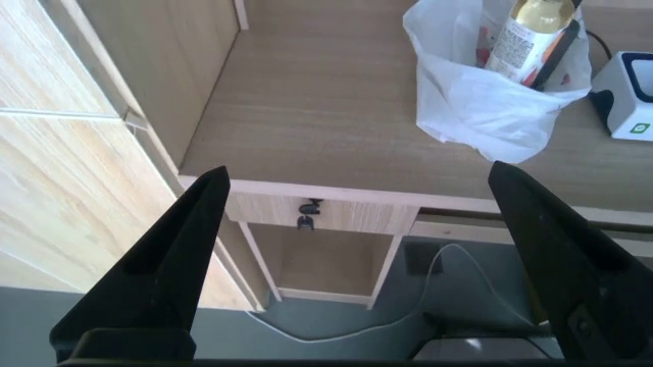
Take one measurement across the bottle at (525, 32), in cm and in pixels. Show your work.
True size ≈ 6.4 cm
Edges: (506, 22), (554, 47)
Size in pixels = √((554 − 506)² + (47 − 22)²) = 54 px
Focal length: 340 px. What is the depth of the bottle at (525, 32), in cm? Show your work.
Distance from the camera = focal length × true size ÷ size in pixels = 340 × 6.4 ÷ 54 = 40.3 cm
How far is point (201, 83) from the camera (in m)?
0.466
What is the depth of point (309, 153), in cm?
43.5
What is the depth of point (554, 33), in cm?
38.2
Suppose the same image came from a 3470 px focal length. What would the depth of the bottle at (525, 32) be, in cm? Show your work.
Distance from the camera = focal length × true size ÷ size in pixels = 3470 × 6.4 ÷ 54 = 411.3 cm
